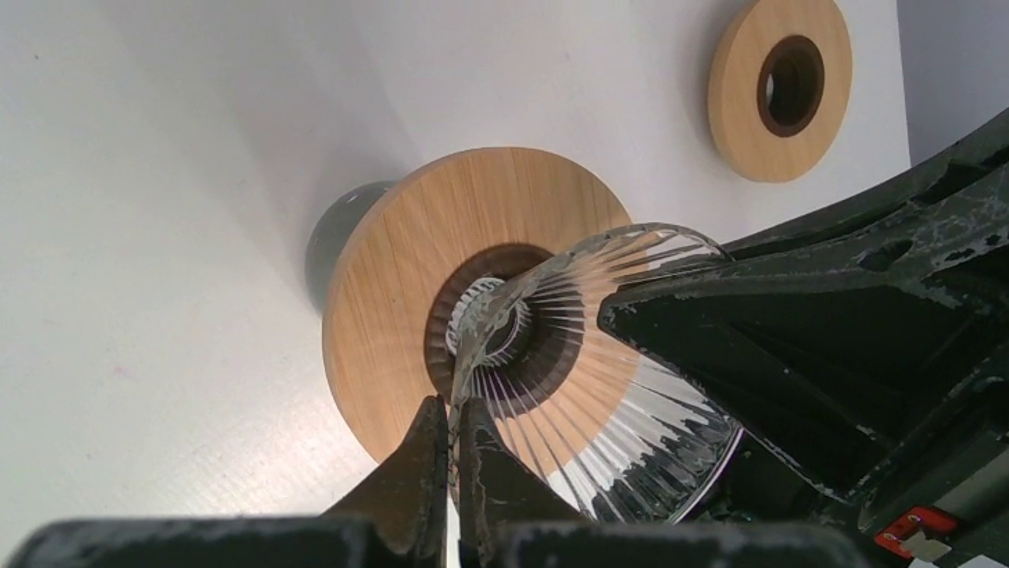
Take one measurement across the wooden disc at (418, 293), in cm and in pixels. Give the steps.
Actual size ≈ 9.9 cm
Endpoints: (328, 380), (561, 157)
Apparent size = √((561 − 328)² + (380 − 157)²) = 323 px
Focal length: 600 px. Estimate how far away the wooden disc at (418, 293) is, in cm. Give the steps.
Depth = focal length × actual size ÷ apparent size = 600 × 9.9 ÷ 323 = 18.4 cm
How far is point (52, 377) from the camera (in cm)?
26.9
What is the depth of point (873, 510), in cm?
13.5
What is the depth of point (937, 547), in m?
0.13
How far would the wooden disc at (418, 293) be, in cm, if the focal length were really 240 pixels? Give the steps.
Depth = focal length × actual size ÷ apparent size = 240 × 9.9 ÷ 323 = 7.4 cm
